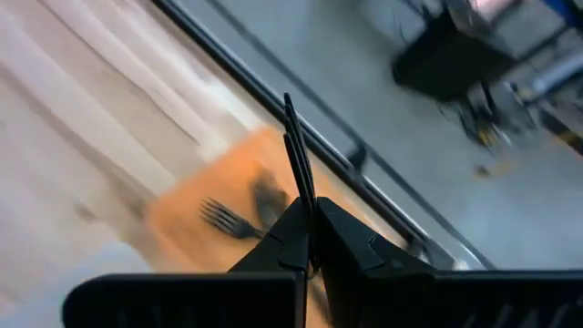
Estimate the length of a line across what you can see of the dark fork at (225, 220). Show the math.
Real size ~ 7.1 cm
Edge pixels: (202, 205), (251, 237)
Size in pixels = sqrt((251 - 202)**2 + (237 - 205)**2) = 59 px
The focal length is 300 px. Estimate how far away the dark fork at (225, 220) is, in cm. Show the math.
Distance from the camera = focal length * real size / size in pixels = 300 * 7.1 / 59 = 36.1 cm
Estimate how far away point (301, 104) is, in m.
1.791
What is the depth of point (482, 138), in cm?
249.5
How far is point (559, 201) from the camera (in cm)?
257.5
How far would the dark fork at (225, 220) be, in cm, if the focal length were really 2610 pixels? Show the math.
Distance from the camera = focal length * real size / size in pixels = 2610 * 7.1 / 59 = 314.1 cm
